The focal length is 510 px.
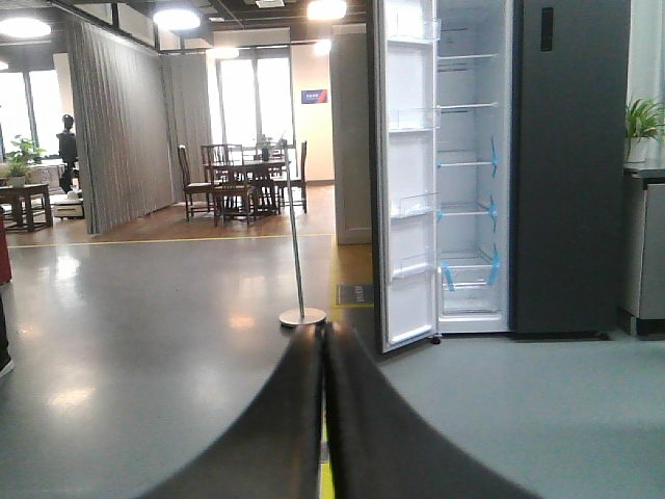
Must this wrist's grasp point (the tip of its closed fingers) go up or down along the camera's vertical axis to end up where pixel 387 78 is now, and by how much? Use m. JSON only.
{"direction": "up", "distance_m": 0.657}

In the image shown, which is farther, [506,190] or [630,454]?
[506,190]

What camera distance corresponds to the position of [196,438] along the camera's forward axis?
72.15 inches

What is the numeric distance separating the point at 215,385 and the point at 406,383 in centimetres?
82.2

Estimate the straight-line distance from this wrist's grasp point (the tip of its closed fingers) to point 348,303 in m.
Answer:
3.193

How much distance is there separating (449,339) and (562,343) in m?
0.519

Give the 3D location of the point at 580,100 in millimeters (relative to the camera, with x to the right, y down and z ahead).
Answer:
(1182, -571, 2363)

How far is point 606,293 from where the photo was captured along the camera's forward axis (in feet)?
8.189

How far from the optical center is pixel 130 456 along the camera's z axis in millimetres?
1747

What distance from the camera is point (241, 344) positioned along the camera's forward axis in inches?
105.51

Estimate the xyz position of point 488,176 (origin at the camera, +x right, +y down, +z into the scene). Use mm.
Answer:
(895, -263, 2745)

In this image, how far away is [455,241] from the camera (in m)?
3.027

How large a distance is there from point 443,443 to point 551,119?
2589 mm

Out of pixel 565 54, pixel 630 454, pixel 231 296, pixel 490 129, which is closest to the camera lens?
pixel 630 454

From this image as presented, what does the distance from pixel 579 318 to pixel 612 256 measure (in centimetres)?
33.8

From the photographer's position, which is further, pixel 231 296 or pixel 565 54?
pixel 231 296

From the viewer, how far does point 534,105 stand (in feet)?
7.794

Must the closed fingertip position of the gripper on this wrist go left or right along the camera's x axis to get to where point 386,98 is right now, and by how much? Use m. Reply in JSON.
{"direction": "right", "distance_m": 0.274}

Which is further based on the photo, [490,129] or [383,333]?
[490,129]

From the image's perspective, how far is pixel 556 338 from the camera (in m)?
2.533

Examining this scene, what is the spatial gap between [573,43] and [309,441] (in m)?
2.663

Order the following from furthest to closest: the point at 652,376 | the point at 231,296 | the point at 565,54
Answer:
1. the point at 231,296
2. the point at 565,54
3. the point at 652,376

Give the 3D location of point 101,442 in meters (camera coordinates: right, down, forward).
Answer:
(-0.785, 0.775, 1.849)

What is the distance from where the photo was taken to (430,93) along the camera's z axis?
232.6 centimetres

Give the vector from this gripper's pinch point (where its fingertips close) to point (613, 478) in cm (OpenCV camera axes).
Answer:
(85.4, 71.0, 138.6)

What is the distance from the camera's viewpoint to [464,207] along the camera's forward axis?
3005mm

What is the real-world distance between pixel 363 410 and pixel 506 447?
1.861 metres
